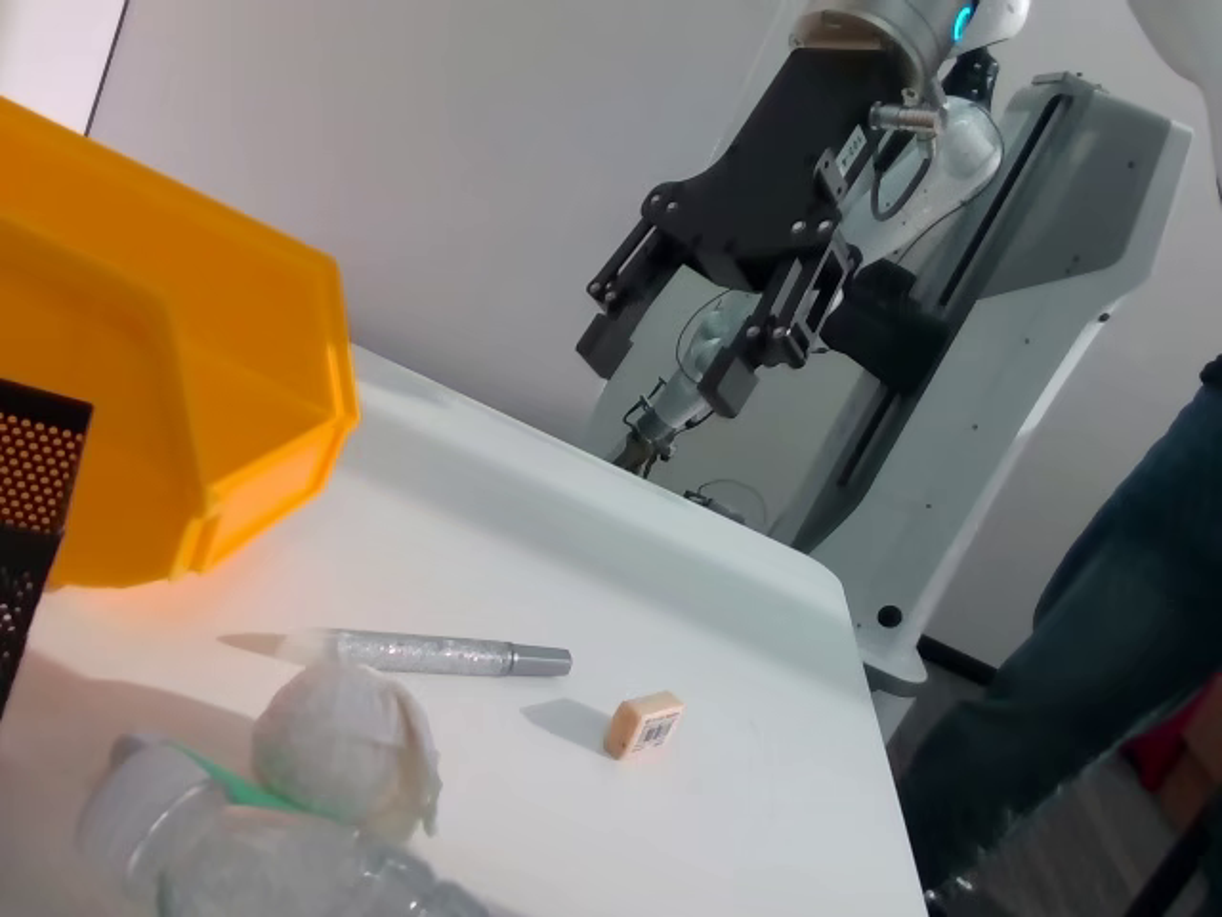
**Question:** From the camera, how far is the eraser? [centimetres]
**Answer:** 46.3

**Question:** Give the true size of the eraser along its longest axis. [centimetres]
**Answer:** 3.6

